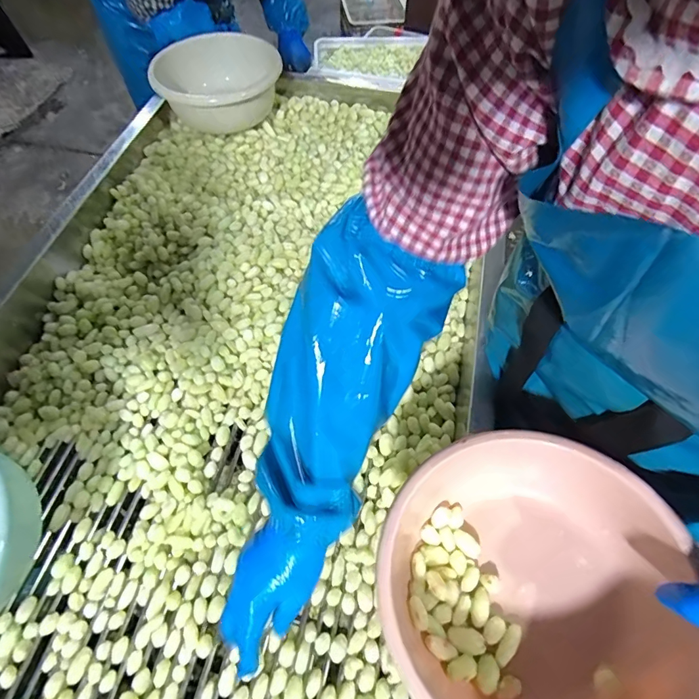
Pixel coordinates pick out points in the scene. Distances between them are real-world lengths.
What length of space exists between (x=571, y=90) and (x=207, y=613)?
56.9cm

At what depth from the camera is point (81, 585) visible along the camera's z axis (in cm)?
49.4

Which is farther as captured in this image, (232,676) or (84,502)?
(84,502)

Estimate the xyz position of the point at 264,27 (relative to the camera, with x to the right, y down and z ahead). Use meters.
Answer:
(-0.282, -1.068, 1.387)

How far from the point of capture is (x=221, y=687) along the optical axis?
44.3 cm

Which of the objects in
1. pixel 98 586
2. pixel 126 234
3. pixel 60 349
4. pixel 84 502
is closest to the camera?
pixel 98 586

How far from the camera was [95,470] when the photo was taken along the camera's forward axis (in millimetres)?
566

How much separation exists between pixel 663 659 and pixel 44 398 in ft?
2.507

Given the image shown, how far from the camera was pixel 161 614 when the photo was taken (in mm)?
474

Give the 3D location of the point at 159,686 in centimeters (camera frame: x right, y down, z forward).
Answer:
(-20.2, 35.8, 44.4)

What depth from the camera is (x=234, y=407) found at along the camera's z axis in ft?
1.987

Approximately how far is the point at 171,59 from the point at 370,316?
0.825 m

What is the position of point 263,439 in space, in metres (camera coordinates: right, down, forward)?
(-0.120, 0.124, 0.579)

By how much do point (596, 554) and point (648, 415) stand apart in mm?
146

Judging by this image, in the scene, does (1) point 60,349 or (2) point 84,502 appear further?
(1) point 60,349

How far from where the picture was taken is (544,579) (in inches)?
15.03

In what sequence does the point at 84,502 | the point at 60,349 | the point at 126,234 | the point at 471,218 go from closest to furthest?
the point at 471,218
the point at 84,502
the point at 60,349
the point at 126,234

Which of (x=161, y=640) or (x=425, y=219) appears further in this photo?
(x=161, y=640)

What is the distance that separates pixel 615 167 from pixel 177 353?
0.595 meters

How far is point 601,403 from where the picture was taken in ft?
1.199

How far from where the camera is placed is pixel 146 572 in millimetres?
498

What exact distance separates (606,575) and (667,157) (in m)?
0.358

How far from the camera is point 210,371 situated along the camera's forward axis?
61.6 cm
